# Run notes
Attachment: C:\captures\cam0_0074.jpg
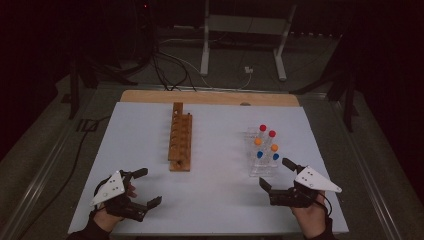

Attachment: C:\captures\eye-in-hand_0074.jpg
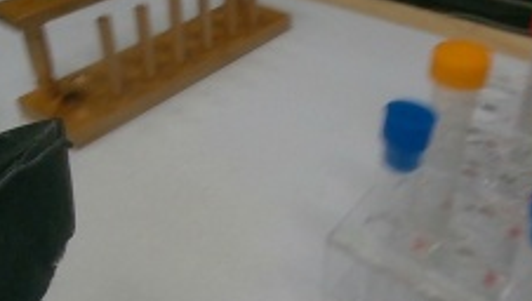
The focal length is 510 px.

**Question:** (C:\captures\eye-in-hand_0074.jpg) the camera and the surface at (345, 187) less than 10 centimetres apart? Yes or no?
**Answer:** No.

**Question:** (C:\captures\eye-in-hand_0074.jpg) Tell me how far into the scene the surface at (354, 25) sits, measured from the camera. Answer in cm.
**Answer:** Estimated at 48.8 centimetres.

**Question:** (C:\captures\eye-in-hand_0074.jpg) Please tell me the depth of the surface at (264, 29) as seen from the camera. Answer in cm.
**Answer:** Looks like 44.7 centimetres.

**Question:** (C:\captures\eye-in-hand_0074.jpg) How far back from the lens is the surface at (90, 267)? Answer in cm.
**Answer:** I'd say 25.9 centimetres.

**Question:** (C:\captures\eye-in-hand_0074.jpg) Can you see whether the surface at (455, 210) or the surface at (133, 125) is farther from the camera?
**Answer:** The farther one is the surface at (133, 125).

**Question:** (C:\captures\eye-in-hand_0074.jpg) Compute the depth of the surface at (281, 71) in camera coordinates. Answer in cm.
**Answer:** That's 41.7 centimetres.

